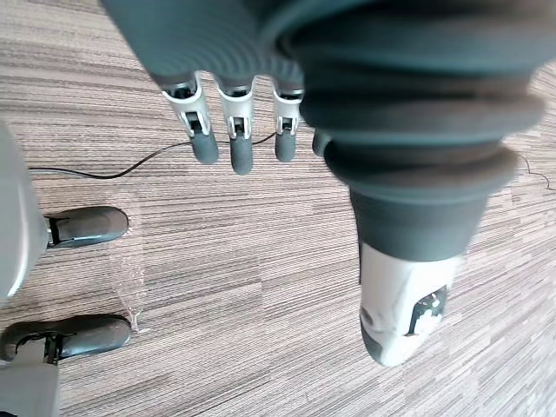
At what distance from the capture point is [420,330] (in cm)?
9.2

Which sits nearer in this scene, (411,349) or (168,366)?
(411,349)

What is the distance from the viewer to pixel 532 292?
1.420 meters

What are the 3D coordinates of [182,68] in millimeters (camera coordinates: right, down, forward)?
(-33, -48, 85)

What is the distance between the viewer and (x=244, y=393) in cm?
63.2

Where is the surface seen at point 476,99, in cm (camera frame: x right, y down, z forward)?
(3.7, -2.3, 5.1)

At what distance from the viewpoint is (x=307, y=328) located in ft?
2.368

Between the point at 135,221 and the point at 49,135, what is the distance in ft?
0.688

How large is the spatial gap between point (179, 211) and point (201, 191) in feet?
0.219

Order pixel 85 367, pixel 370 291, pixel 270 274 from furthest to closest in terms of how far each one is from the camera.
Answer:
1. pixel 270 274
2. pixel 85 367
3. pixel 370 291

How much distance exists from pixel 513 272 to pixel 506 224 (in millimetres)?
252

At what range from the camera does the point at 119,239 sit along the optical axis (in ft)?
1.734

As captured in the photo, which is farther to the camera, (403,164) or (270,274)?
(270,274)

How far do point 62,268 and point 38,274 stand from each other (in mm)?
35

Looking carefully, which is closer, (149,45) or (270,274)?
(149,45)

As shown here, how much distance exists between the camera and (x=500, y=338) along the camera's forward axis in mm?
1234

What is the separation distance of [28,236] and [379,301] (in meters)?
0.265

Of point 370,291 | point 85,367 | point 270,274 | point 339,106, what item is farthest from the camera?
point 270,274

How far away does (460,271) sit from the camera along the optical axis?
1.084 metres

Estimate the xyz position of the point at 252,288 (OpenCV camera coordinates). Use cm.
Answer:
(-8.0, 18.2, 64.9)

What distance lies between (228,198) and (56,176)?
0.321m

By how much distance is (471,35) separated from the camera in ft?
0.143

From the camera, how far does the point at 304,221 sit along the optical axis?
0.727 m
